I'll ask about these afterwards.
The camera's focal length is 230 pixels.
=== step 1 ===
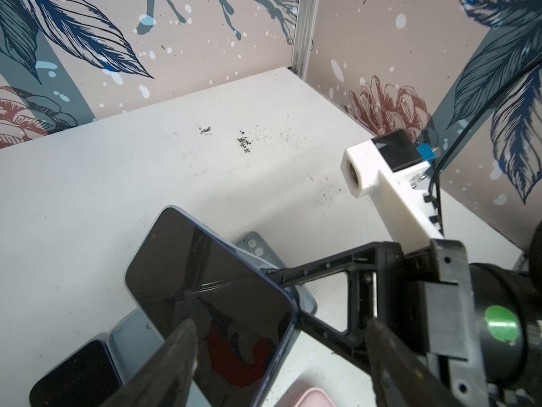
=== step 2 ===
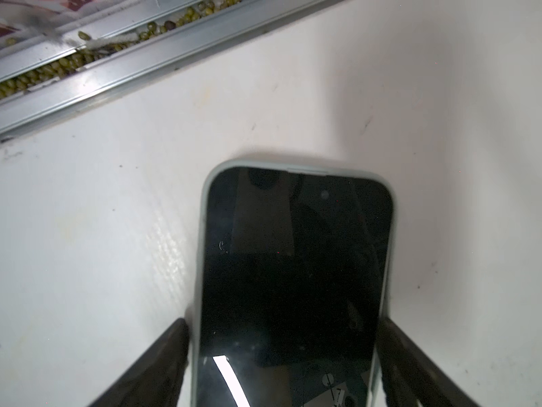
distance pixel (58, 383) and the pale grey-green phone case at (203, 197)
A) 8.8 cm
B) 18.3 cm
A) 8.8 cm
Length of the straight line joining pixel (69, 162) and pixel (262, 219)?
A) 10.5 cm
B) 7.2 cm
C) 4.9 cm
B) 7.2 cm
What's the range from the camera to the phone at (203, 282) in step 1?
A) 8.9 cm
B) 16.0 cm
B) 16.0 cm
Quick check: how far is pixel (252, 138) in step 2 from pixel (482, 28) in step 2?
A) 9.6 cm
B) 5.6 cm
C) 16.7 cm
A) 9.6 cm
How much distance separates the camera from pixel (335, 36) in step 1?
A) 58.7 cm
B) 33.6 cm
A) 58.7 cm
